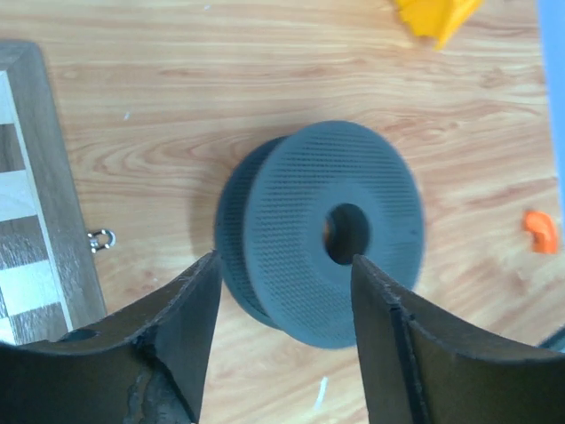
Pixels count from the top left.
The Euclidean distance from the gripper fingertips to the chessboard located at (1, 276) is 8.2 in.
